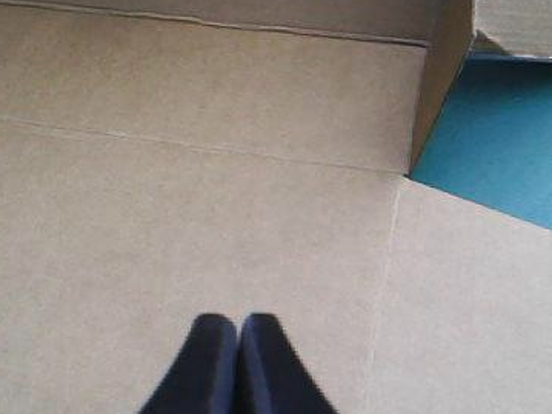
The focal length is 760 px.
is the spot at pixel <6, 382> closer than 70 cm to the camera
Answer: yes
